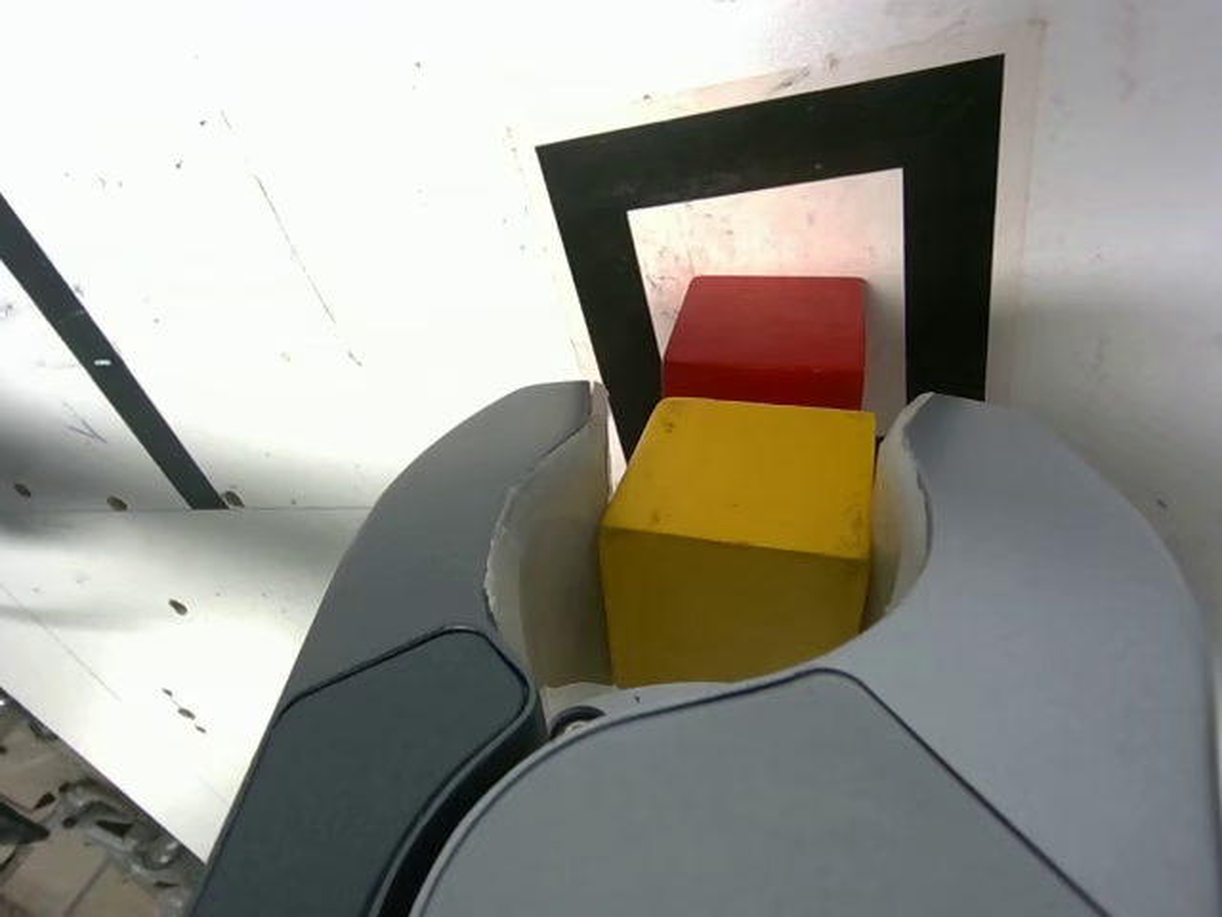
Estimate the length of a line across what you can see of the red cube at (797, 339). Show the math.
Physical size ≈ 4.1 cm
Edge pixels: (673, 332), (867, 344)
Apparent size = sqrt((867 - 673)^2 + (344 - 332)^2) = 194 px
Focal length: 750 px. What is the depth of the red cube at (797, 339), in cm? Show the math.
Depth = focal length * physical size / apparent size = 750 * 4.1 / 194 = 15.9 cm
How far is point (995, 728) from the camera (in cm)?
5.6
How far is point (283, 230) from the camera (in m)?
0.20
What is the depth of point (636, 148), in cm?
16.8
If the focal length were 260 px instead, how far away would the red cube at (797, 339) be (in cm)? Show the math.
Depth = focal length * physical size / apparent size = 260 * 4.1 / 194 = 5.5 cm
